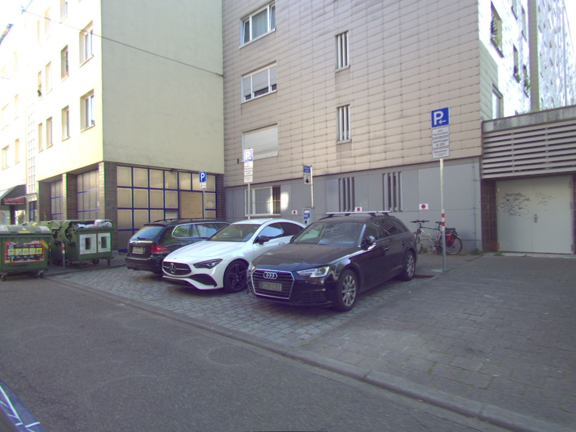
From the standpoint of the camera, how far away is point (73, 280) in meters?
9.49

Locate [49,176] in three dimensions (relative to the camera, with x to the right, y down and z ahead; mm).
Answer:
(-12239, -1978, 18407)

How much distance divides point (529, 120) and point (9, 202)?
24732 millimetres

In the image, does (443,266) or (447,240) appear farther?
(447,240)

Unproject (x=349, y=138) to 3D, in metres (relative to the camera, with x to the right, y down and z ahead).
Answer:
(2.34, -2.89, 13.71)

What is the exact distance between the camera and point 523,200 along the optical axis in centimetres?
1081

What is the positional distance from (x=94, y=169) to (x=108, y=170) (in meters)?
1.80

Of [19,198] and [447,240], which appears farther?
[19,198]

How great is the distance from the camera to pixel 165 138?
1611 cm

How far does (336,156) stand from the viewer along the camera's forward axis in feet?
45.9

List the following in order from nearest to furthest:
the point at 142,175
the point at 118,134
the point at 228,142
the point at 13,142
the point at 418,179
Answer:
the point at 418,179 → the point at 118,134 → the point at 142,175 → the point at 228,142 → the point at 13,142

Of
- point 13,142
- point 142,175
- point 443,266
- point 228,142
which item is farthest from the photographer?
point 13,142

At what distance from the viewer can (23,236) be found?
974 centimetres

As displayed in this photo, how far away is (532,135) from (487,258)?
355 centimetres

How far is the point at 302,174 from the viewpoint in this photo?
44.2 feet

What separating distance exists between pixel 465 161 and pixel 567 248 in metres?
3.63

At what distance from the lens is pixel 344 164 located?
1371 cm

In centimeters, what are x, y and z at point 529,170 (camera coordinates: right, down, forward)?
(711, -131, 1058)

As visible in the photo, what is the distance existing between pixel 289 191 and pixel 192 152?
525 cm

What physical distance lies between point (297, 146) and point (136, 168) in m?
6.95

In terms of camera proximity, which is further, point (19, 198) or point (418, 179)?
point (19, 198)

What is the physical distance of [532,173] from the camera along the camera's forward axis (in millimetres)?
9951

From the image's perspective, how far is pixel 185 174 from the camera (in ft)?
56.4
